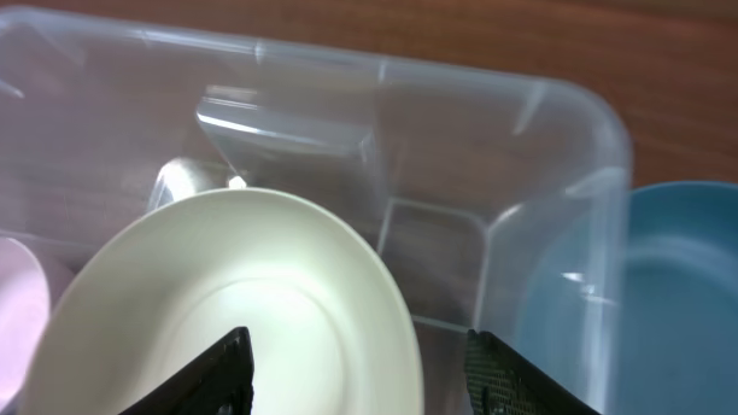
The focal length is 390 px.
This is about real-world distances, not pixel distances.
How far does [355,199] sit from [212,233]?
89 mm

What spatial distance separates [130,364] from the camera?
0.220 m

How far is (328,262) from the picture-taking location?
0.223m

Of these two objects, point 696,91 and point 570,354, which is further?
point 696,91

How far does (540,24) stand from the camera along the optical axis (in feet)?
0.990

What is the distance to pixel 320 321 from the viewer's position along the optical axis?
0.746 feet

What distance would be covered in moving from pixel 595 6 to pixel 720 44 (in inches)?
3.62

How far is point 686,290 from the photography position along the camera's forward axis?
24.1 cm

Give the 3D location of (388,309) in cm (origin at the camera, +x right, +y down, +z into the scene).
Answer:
(1.0, 5.2, 20.1)

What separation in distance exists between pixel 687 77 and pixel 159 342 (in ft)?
1.306

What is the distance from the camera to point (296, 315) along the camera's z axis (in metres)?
0.231

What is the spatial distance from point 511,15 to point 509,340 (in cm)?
24.5

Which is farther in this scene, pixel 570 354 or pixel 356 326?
pixel 356 326

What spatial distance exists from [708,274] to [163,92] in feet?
1.120

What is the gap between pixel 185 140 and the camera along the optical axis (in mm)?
297

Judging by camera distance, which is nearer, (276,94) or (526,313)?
(276,94)

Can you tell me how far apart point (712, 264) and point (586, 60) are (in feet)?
0.531

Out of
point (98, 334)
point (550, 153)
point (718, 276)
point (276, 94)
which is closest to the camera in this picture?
point (550, 153)

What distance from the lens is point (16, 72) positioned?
0.330m

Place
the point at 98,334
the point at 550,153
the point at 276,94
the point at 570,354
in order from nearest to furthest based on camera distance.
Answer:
the point at 570,354 → the point at 550,153 → the point at 276,94 → the point at 98,334

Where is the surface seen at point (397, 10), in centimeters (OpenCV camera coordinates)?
(2.3, -16.0, 31.4)

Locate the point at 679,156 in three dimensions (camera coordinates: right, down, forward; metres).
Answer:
(0.214, -0.035, 0.266)

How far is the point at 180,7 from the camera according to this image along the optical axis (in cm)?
33.2
